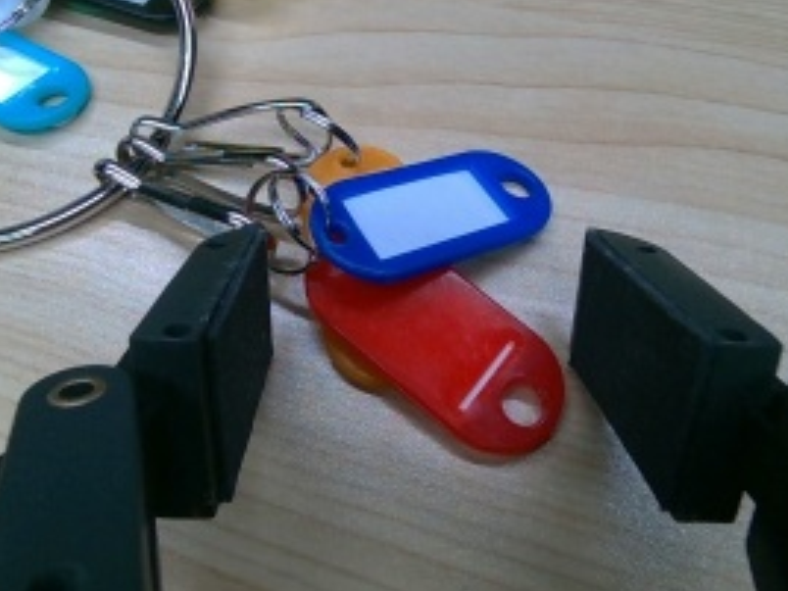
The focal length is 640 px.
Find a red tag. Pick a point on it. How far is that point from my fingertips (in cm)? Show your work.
Where the fingertips would meet: pixel (422, 292), depth ≈ 11.2 cm
Red tag: pixel (421, 330), depth ≈ 10.6 cm
Ahead = object depth - fingertip depth = 10.6 - 11.2 = -0.6 cm
Right of the fingertips ≈ -0.1 cm
Down from the fingertips ≈ 0.6 cm
Straight-line distance = √(ahead² + right² + down²) = √((-0.6)² + (-0.1)² + 0.6²) = 0.9 cm
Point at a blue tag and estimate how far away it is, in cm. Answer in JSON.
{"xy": [421, 216], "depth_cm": 11.4}
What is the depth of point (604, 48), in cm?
14.6
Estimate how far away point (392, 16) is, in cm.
15.1
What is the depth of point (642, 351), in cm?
7.7
